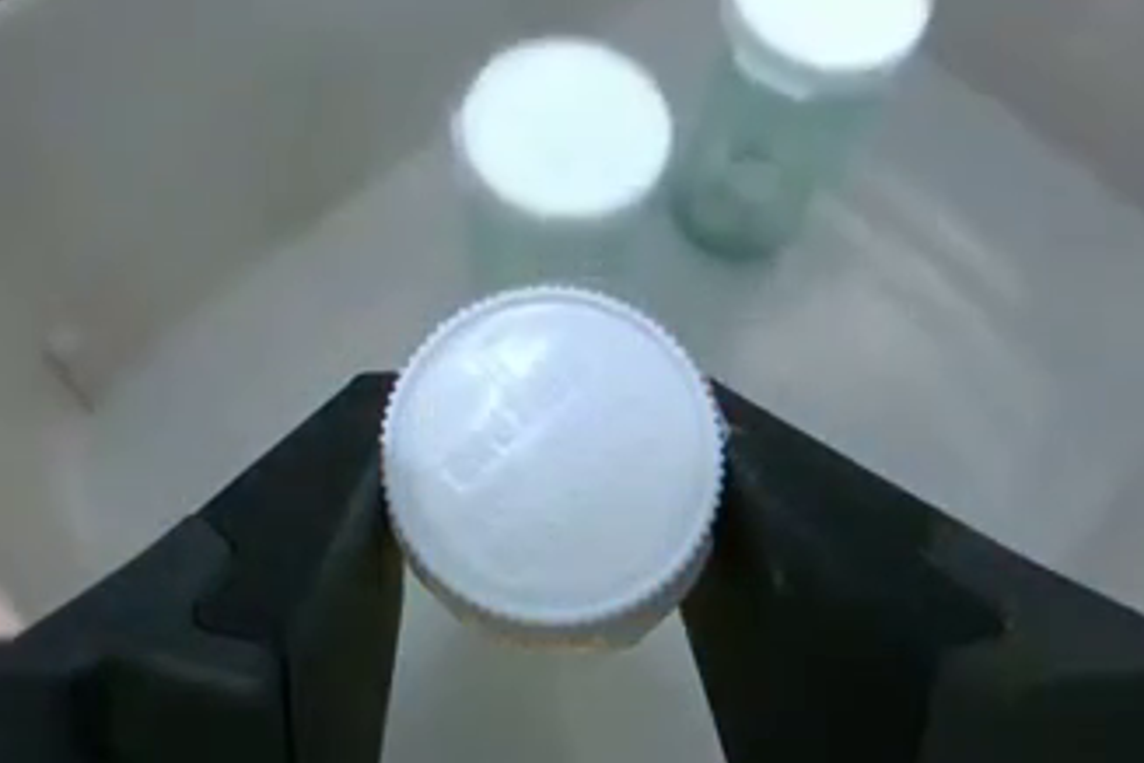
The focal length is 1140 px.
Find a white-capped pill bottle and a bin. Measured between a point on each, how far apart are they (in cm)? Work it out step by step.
White-capped pill bottle: pixel (547, 463), depth ≈ 8.8 cm
Bin: pixel (1065, 148), depth ≈ 20.8 cm
Difference across the image ≈ 11.2 cm
Depth difference = 20.8 − 8.8 = 12.0 cm
Total distance = √(difference across the image² + depth difference²) = √(11.2² + 12.0²) = 16.4 cm
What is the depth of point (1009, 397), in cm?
19.1
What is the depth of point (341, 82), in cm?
18.2
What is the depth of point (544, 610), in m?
0.083
